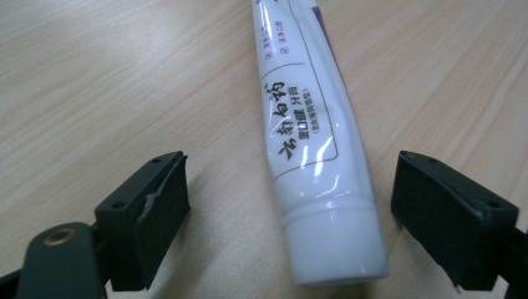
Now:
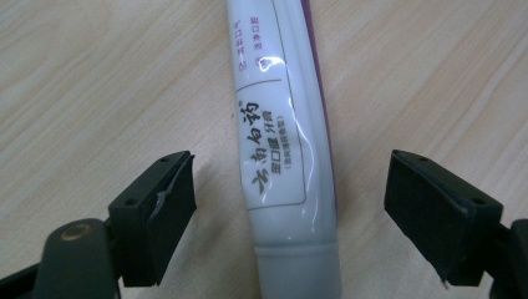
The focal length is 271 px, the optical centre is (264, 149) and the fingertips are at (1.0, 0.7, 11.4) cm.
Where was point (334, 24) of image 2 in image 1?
[345, 45]
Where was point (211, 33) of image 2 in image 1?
[237, 50]
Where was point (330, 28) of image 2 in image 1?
[342, 47]
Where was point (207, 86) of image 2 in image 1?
[231, 90]
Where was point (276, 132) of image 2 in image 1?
[302, 103]
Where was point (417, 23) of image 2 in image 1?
[420, 43]
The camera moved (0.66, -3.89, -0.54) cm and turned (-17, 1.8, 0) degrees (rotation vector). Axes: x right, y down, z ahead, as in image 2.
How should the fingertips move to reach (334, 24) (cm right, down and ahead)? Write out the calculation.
In image 1: (345, 45)
Lens distortion: small
Without the rotation = (345, 45) rotated by (17, -1.8, 0) degrees = (350, -61)
Shift in y = -61 − 24 = -85 px
Pixels from centre = -61 − 149 = -210 px
Depth = (focal length × move down − pixels from centre × move ahead) ÷ shift = (271 × (-3.89) − (-210) × (-0.54)) ÷ (-85) = (-1054.19 − 113.4) ÷ (-85) = -1167.59 ÷ (-85) = 13.7 cm
Right of the camera = (x − centre x) × depth ÷ focal length = (334 − 264) × 13.7 ÷ 271 = 3.5 cm
Down from the camera = (y − centre y) × depth ÷ focal length = (24 − 149) × 13.7 ÷ 271 = -6.3 cm
Offset = (right, down, depth) − fingertips = (3.5, -6.3, 13.7) − (1.0, 0.7, 11.4) = (2.5, -7.0, 2.3) cm
Would the fingertips close on that exact spot? no
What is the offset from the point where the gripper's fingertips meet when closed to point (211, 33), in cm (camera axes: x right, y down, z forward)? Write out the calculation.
In image 1: (237, 50)
Lens distortion: small
Without the rotation = (237, 50) rotated by (17, -1.8, 0) degrees = (223, -56)
Shift in y = -56 − 33 = -89 px
Pixels from centre = -56 − 149 = -205 px
Depth = (focal length × move down − pixels from centre × move ahead) ÷ shift = (271 × (-3.89) − (-205) × (-0.54)) ÷ (-89) = (-1054.19 − 110.7) ÷ (-89) = -1164.89 ÷ (-89) = 13.1 cm
Right of the camera = (x − centre x) × depth ÷ focal length = (211 − 264) × 13.1 ÷ 271 = -2.6 cm
Down from the camera = (y − centre y) × depth ÷ focal length = (33 − 149) × 13.1 ÷ 271 = -5.6 cm
Offset = (right, down, depth) − fingertips = (-2.6, -5.6, 13.1) − (1.0, 0.7, 11.4) = (-3.6, -6.3, 1.7) cm
Would the fingertips close on that exact spot? no
